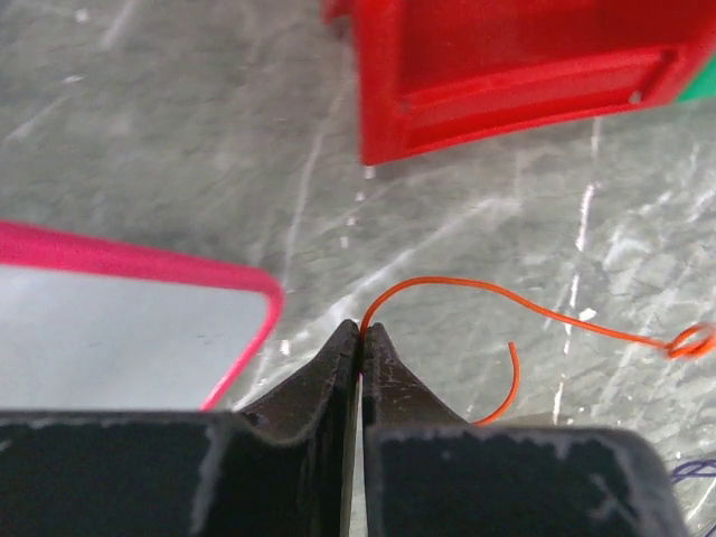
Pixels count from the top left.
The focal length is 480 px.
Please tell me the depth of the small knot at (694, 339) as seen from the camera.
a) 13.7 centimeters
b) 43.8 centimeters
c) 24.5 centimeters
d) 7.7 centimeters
c
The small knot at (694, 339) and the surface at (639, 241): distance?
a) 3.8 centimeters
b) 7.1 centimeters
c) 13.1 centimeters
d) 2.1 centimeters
b
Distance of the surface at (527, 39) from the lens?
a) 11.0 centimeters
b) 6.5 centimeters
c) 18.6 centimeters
c
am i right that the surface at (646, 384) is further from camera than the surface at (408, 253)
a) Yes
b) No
a
